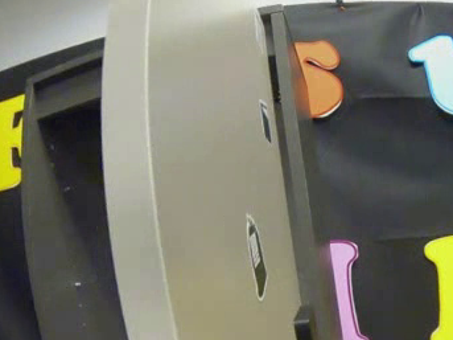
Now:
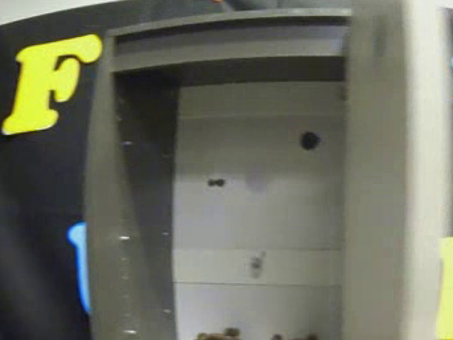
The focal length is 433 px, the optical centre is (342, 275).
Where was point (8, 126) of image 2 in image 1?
out of view
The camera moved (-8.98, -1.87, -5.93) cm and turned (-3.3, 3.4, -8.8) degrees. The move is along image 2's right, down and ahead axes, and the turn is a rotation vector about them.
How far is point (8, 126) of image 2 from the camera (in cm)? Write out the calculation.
Match in image 1: out of view, so can't triangulate
Depth by eye: about 80.8 cm
